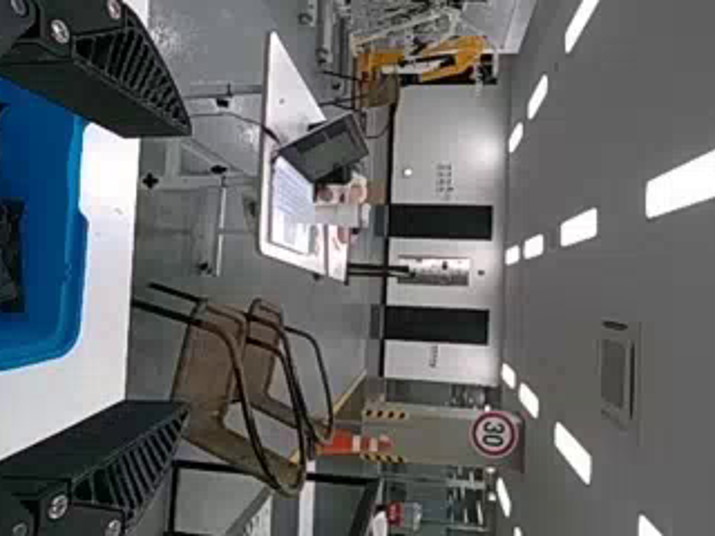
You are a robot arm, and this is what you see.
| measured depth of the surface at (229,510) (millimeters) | 2936 |
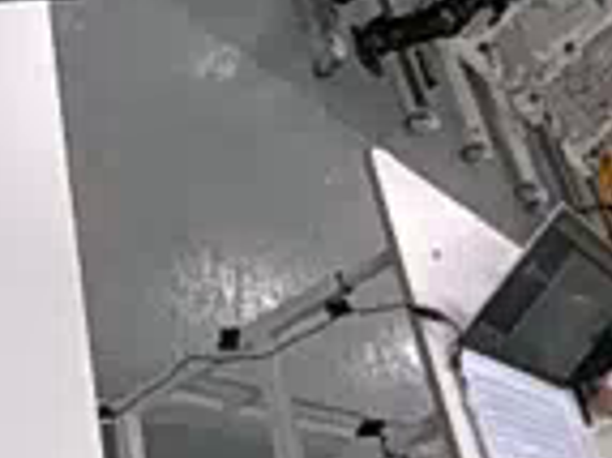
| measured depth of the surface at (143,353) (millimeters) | 1870 |
